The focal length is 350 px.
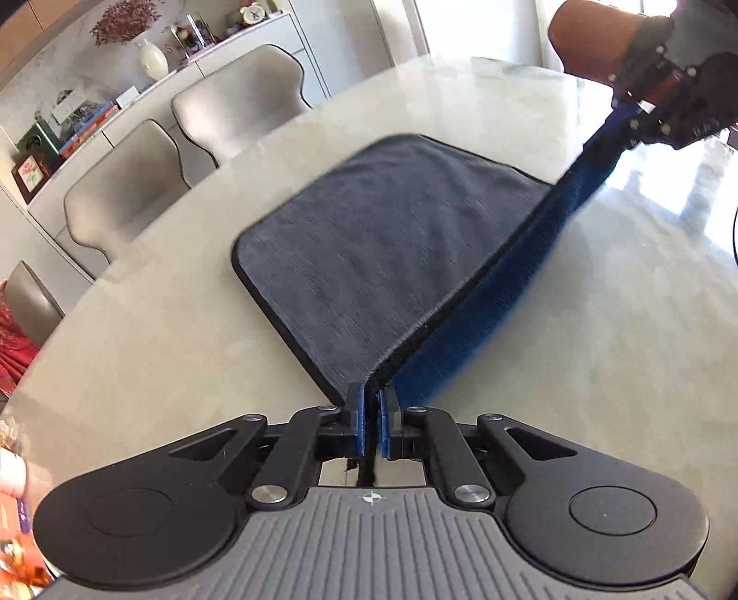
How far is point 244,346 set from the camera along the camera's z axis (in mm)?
296

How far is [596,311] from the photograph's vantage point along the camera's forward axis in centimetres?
21.8

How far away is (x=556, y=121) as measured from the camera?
1.205 ft

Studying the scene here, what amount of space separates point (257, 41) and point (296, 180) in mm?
1033

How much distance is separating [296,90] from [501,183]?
100.4 centimetres

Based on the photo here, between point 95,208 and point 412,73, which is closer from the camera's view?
point 412,73

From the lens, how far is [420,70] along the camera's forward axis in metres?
0.589

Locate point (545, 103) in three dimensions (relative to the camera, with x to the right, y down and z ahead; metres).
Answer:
(0.261, -0.312, 0.401)

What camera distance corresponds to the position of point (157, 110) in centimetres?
89.1

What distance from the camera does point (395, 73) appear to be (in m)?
0.615

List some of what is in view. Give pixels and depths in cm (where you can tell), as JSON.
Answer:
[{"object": "blue underside", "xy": [498, 304]}, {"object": "marble table", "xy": [161, 333], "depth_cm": 34.7}, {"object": "sideboard", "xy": [157, 98], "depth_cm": 86.6}, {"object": "grey towel", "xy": [369, 249], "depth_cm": 30.7}]

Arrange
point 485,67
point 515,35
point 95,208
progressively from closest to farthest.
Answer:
1. point 485,67
2. point 95,208
3. point 515,35

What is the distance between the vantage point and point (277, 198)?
42.4cm

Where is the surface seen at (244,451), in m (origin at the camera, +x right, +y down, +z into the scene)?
(-0.031, 0.034, 0.075)

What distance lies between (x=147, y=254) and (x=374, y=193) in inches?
15.32

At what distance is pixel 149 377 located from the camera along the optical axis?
12.31 inches

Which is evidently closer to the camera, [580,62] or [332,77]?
[580,62]

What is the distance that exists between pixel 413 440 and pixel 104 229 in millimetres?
1186
